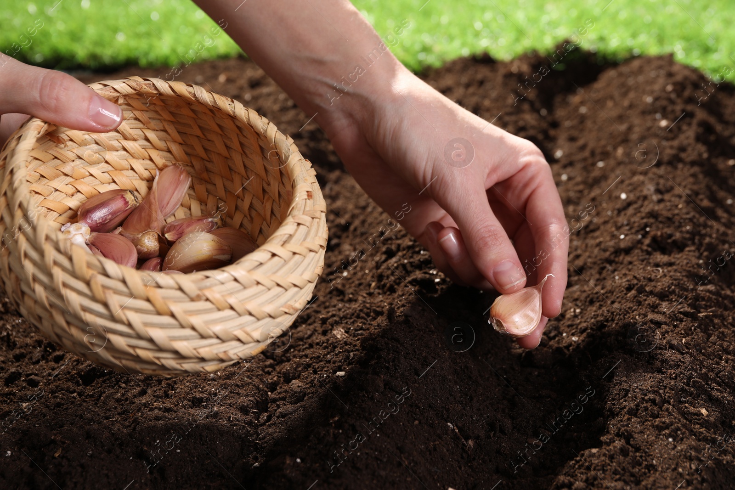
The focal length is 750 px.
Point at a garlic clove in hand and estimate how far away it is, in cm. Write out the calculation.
Location: (517, 311)
Endpoints: (496, 330), (553, 276)
Size in pixels = √((553 - 496)² + (330 - 276)²) = 79 px
Physical size ≈ 3.2 cm
Distance = focal length × physical size / size in pixels = 750 × 3.2 / 79 = 30.4 cm
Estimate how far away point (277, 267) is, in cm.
26.1
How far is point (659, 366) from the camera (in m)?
0.315
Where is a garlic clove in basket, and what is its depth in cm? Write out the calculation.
Location: (197, 253)
Endpoints: (164, 259), (231, 247)
Size in pixels = √((231 - 164)² + (259 - 247)²) = 68 px
Physical size ≈ 2.7 cm
Distance = focal length × physical size / size in pixels = 750 × 2.7 / 68 = 29.8 cm
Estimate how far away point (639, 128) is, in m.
0.445
